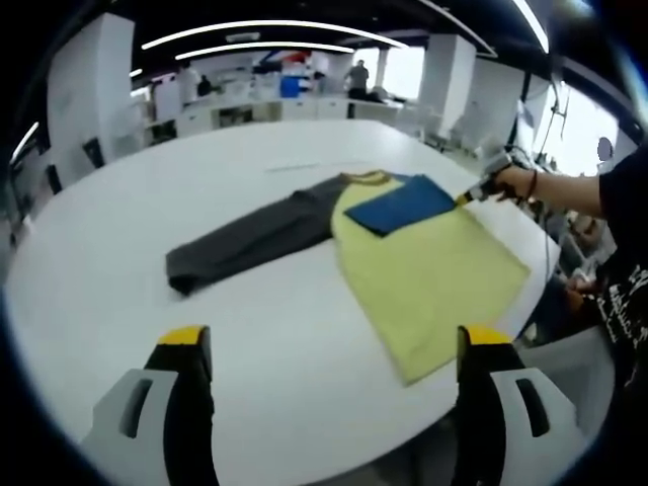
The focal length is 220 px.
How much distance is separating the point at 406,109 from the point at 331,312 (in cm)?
267.8

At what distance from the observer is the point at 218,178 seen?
463 millimetres

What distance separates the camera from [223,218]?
35.1cm

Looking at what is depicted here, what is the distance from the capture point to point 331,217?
372 mm

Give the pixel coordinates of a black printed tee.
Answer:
[620,253]

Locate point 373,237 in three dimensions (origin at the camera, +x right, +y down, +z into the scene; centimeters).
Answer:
(6.6, -0.2, 34.6)

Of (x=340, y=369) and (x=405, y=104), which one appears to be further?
(x=405, y=104)

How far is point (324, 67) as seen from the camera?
15.580 ft

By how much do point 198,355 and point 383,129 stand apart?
3.847ft

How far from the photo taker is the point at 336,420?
0.148m

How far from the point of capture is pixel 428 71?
3147 millimetres

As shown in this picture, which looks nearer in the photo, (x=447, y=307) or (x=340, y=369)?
(x=340, y=369)

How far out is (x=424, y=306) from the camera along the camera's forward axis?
0.255m

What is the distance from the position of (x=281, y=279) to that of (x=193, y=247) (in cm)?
15.9

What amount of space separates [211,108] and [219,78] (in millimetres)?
4562

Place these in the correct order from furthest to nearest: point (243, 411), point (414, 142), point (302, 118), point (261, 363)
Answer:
point (302, 118)
point (414, 142)
point (261, 363)
point (243, 411)

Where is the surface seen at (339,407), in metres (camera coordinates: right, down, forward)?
(0.007, 0.161, 0.159)

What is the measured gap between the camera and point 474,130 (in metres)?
3.576
